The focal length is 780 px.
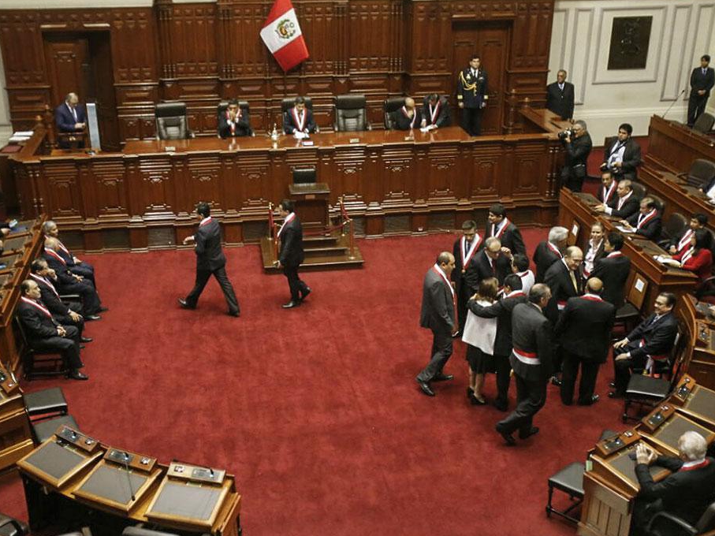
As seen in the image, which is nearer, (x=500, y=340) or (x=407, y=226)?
(x=500, y=340)

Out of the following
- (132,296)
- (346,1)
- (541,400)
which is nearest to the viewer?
(541,400)

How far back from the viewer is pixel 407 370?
829cm

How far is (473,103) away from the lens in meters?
13.9

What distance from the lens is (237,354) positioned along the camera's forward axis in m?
8.58

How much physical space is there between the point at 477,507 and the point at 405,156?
6304mm

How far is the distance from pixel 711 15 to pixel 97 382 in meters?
13.6

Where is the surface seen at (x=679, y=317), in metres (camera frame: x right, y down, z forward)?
(3.33, 0.51, 8.25)

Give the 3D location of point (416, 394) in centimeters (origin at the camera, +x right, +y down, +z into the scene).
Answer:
(59, 127, 786)

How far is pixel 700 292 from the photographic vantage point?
9.38m

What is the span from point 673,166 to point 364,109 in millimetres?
5319

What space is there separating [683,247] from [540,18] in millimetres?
6736

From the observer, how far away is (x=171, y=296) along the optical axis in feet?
32.4

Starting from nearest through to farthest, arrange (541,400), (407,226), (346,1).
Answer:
(541,400), (407,226), (346,1)

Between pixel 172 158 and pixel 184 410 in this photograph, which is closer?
pixel 184 410

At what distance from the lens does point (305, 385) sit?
7.98 m

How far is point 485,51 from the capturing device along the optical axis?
14.6 meters

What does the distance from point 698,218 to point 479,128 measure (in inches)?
233

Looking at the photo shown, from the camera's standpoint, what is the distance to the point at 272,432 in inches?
284

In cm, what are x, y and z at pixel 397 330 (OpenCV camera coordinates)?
(46, 73, 908)

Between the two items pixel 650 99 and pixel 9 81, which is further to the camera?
pixel 650 99

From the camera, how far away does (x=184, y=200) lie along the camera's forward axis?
36.6 ft

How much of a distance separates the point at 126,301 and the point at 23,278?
4.66 feet
